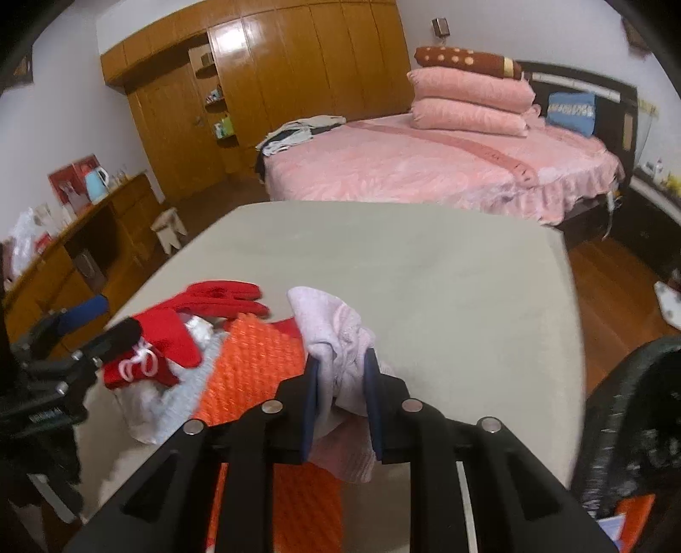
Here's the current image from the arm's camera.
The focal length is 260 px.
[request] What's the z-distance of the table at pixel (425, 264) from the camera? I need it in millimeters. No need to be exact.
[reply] About 258 millimeters from the camera.
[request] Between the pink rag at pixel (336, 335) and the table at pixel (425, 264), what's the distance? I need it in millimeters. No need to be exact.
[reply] Estimated: 174 millimeters.
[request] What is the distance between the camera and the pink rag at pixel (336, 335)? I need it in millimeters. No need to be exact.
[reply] 116 millimeters, roughly.
